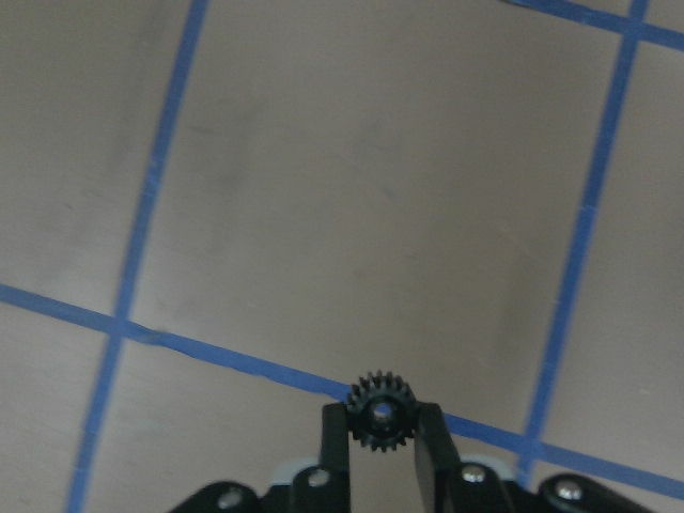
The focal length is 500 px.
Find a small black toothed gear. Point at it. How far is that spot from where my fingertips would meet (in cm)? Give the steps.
Where the fingertips would meet: pixel (380, 436), depth ≈ 16.0 cm
Small black toothed gear: pixel (381, 403), depth ≈ 15.4 cm
Forward = object depth - fingertip depth = 15.4 - 16.0 = -0.6 cm
Right of the fingertips ≈ 0.0 cm
Down from the fingertips ≈ -1.3 cm
Total distance = √(forward² + right² + down²) = √((-0.6)² + 0.0² + (-1.3)²) = 1.4 cm
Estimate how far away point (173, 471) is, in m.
0.28
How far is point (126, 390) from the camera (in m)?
0.28
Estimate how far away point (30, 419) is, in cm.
28.8
